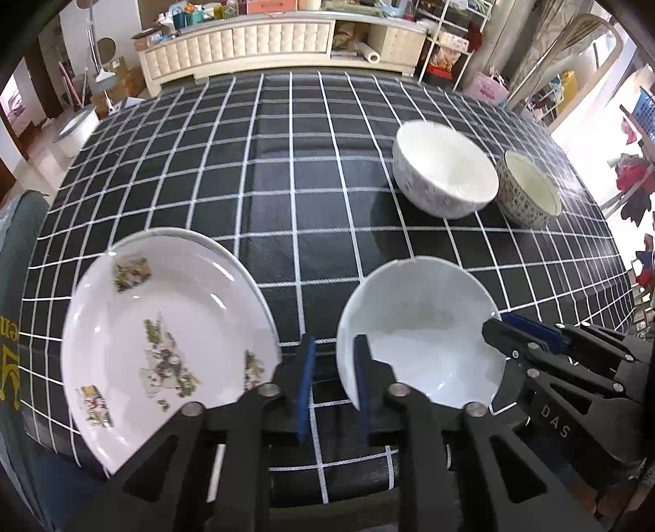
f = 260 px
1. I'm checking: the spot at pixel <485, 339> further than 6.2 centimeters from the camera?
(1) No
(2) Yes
2
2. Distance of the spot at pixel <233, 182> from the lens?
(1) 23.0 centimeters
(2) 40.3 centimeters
1
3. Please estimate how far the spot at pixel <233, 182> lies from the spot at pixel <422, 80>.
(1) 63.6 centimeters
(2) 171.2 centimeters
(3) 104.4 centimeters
2
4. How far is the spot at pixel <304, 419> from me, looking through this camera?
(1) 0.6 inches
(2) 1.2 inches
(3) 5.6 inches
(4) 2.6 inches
4
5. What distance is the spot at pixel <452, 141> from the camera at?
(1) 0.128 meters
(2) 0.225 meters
2
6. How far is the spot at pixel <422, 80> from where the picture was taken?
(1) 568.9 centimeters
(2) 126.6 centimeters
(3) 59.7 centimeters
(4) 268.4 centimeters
2
